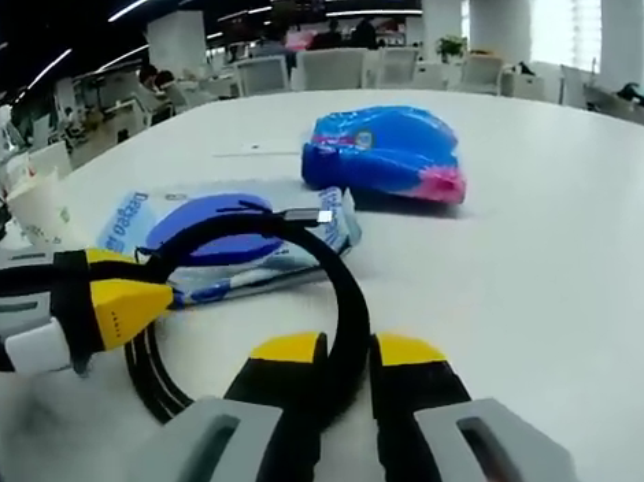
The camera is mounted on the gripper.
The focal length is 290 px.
Sorting the pack at (237,248) and the pouch at (384,158) by pixel row counted from the top, smallest first, which ends up first in the list: the pack at (237,248) or the pouch at (384,158)?
Answer:
The pouch.
Is it true or false that the pouch at (384,158) lies on the side of the pack at (237,248) opposite the left?
Answer:
True.
If you crop this photo a little at a time from the bottom edge, which of the pouch at (384,158) or the pack at (237,248) gets cut off first?
Answer:
The pack.
Were the pouch at (384,158) swapped with the pack at (237,248), would the pouch at (384,158) move toward the right side of the frame?
Answer:
No.
